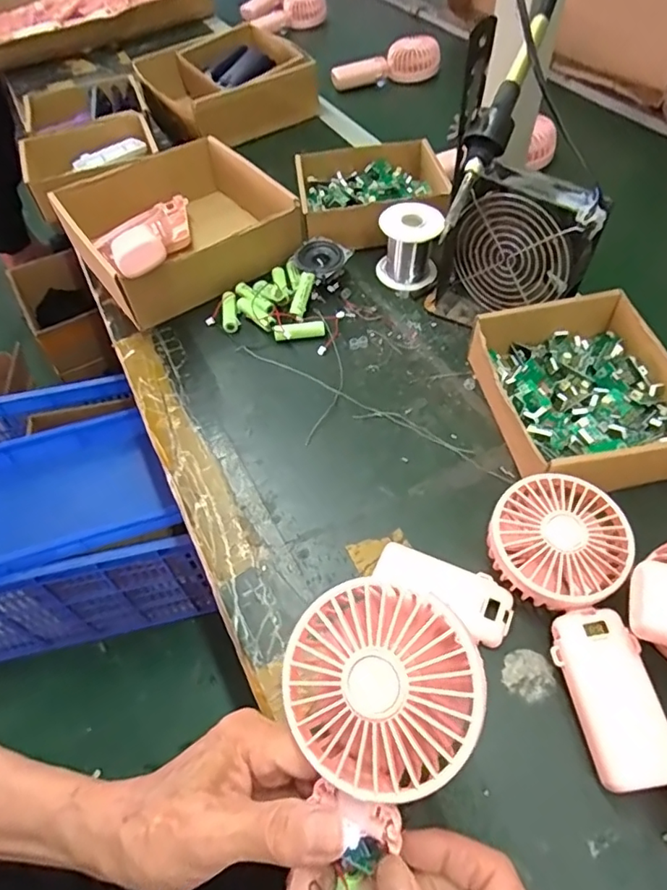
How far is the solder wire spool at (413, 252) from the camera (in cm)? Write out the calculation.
Endpoints: (410, 201), (410, 292)
Physical span ≈ 9.7 cm
Apparent span = 292 - 201 = 91 px
Focal length ≈ 540 px
Depth = focal length · physical span / apparent span = 540 · 9.7 / 91 = 57.6 cm
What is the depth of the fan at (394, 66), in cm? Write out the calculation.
Endpoints: (331, 69), (440, 56)
Physical span ≈ 18.8 cm
Apparent span = √((440 - 331)² + (69 - 56)²) = 110 px
Depth = focal length · physical span / apparent span = 540 · 18.8 / 110 = 92.3 cm
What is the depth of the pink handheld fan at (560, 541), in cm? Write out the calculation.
Endpoints: (486, 541), (634, 541)
Physical span ≈ 10.3 cm
Apparent span = 634 - 486 = 148 px
Depth = focal length · physical span / apparent span = 540 · 10.3 / 148 = 37.6 cm
